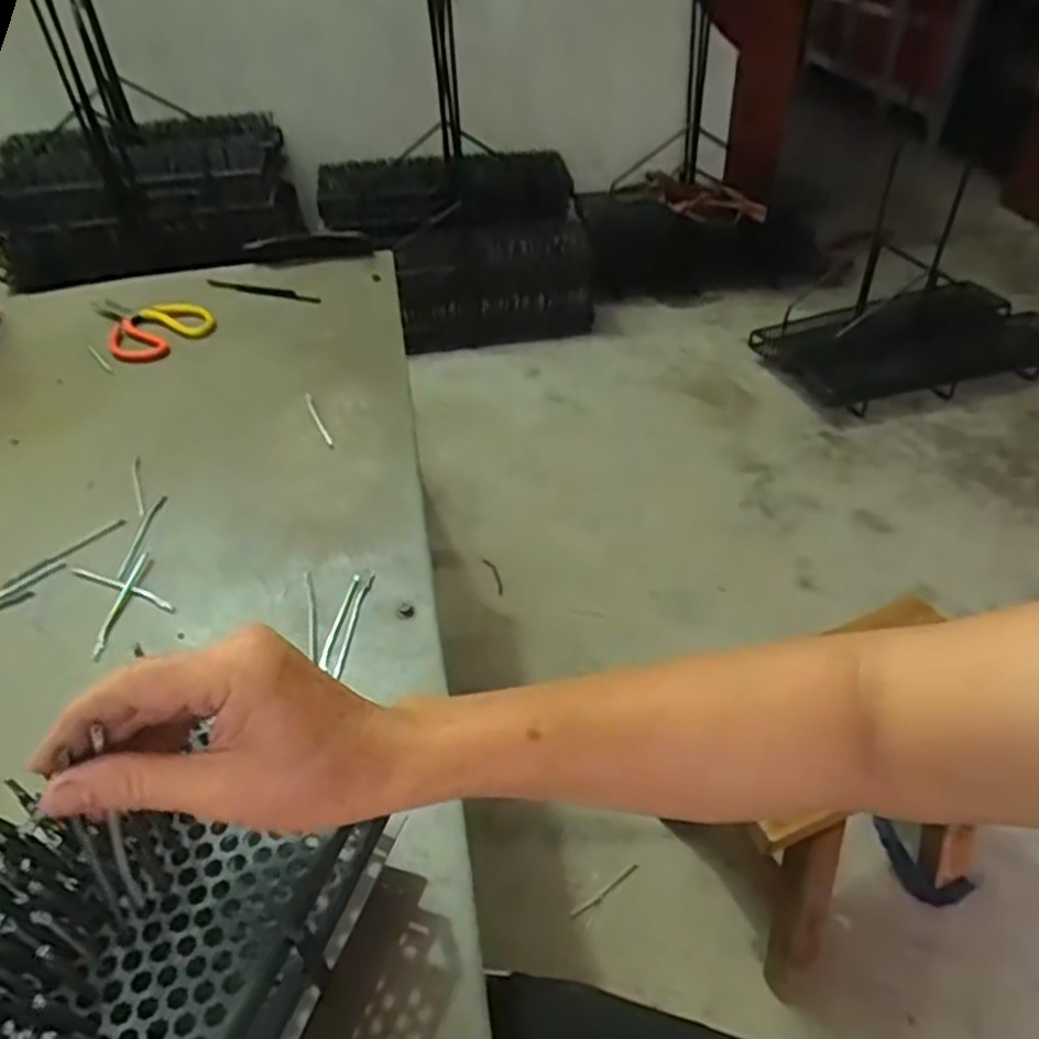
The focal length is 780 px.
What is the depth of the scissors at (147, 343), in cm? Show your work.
Opposite edges: (107, 349), (213, 315)
Real size across the view ≈ 13.5 cm
Apparent size = sqrt((213 - 107)^2 + (349 - 315)^2) = 111 px
Depth = focal length * real size / apparent size = 780 * 13.5 / 111 = 94.9 cm
